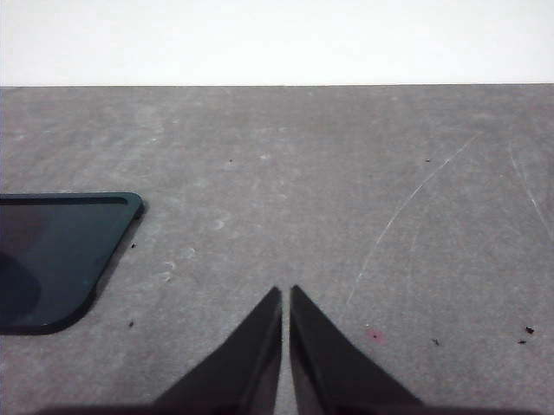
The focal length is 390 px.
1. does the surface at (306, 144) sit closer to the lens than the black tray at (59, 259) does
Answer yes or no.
No.
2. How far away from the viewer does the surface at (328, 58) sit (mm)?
That's 653 mm.
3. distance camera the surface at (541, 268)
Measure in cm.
29.5 cm or so.
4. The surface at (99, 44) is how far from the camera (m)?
Approximately 0.660 m.
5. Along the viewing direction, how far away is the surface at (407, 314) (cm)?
That's 26.1 cm.
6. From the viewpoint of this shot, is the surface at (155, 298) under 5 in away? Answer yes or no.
No.
